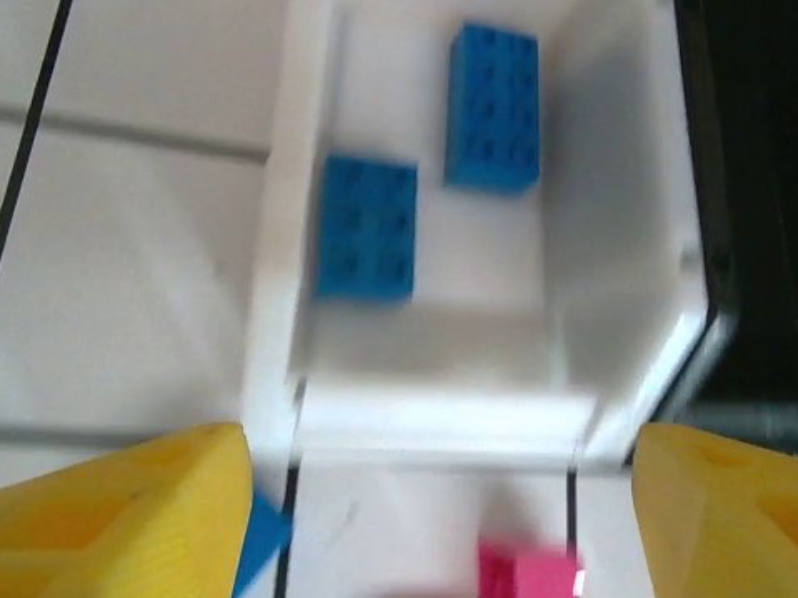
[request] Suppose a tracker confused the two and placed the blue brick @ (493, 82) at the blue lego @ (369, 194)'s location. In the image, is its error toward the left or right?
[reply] left
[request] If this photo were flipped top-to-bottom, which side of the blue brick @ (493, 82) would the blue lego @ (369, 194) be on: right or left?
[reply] left
